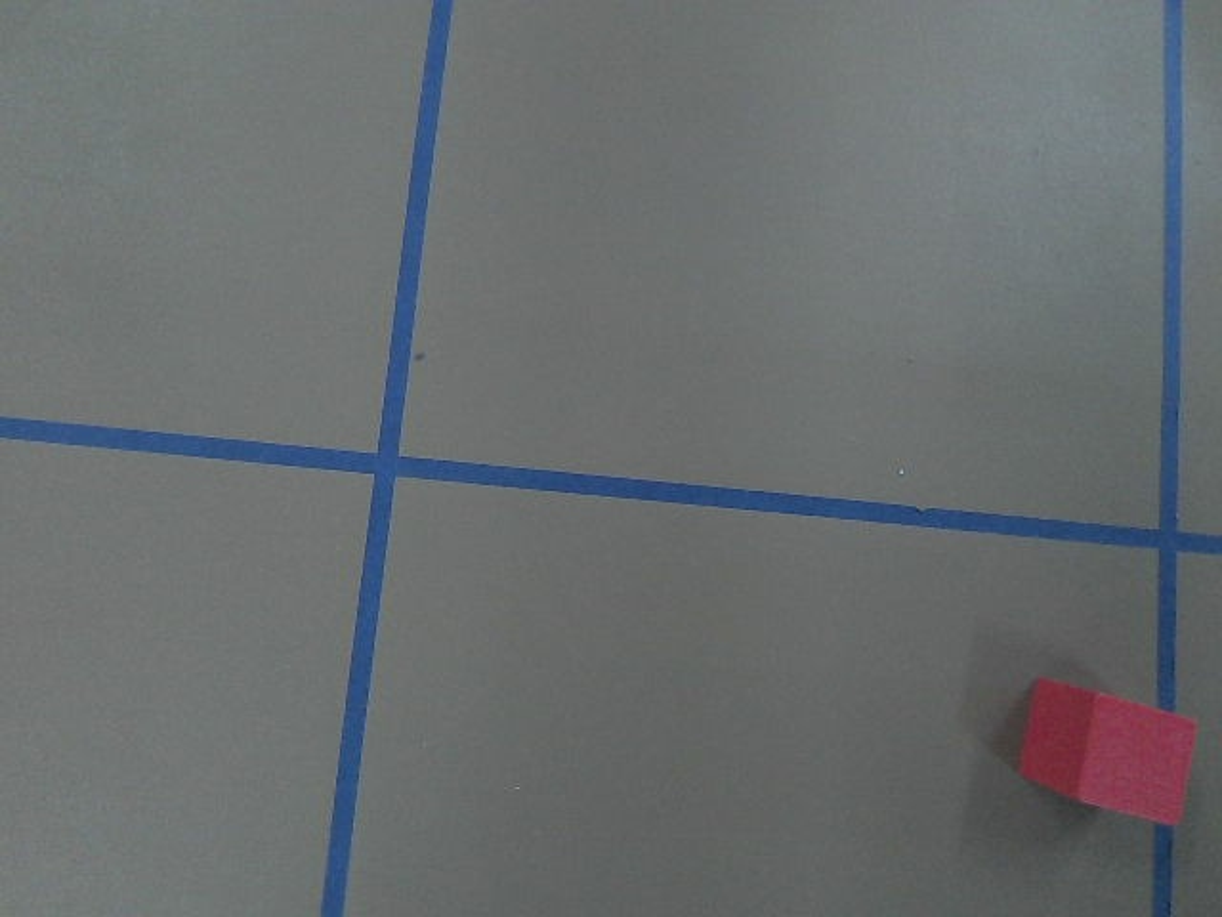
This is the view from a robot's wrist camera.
Before I do anything, I need to know how wide the block at (1114, 753) is. 4.8 cm
What's the distance from my viewpoint to the block at (1114, 753)? 39.6 cm
